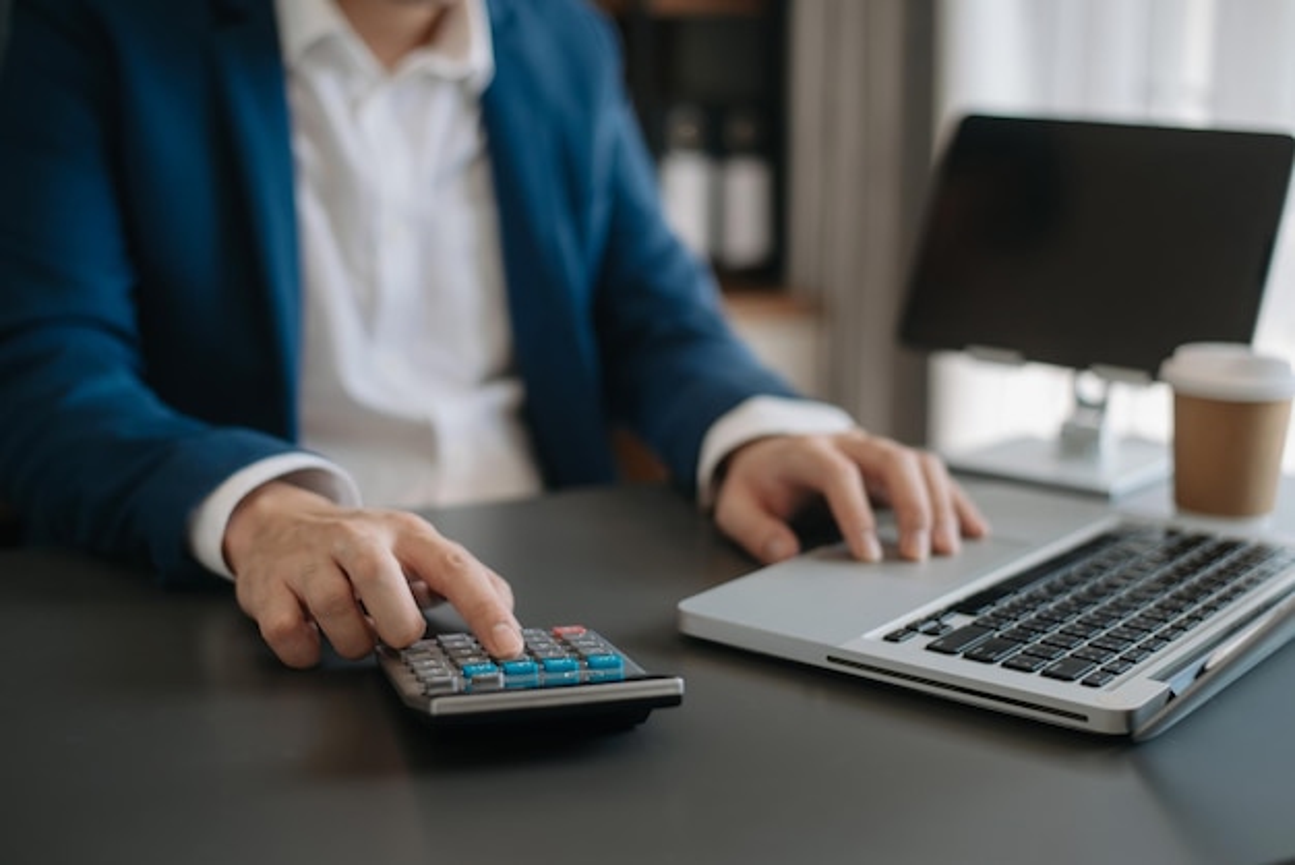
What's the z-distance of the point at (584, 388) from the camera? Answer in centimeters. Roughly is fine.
189 centimeters.
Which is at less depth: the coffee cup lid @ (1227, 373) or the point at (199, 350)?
The coffee cup lid @ (1227, 373).
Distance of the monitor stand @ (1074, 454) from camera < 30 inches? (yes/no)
No.
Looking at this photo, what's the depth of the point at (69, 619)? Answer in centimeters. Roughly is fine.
134 centimeters.
